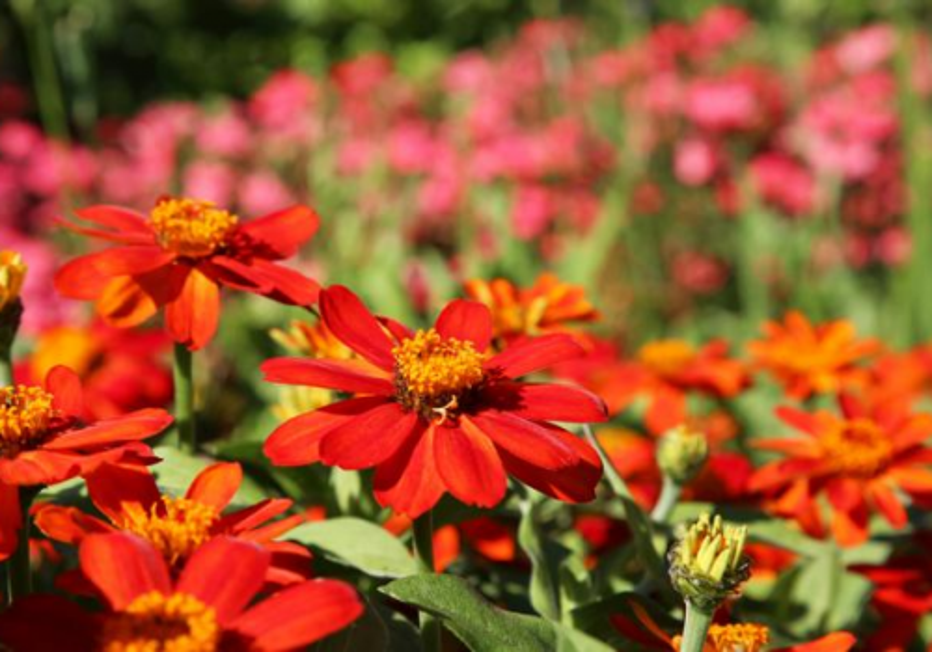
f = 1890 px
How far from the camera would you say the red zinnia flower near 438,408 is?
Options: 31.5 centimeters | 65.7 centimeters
31.5 centimeters
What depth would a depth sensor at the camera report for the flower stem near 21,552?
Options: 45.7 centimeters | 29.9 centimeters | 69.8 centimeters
29.9 centimeters
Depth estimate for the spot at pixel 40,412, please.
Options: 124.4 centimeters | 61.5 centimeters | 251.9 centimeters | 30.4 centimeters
30.4 centimeters
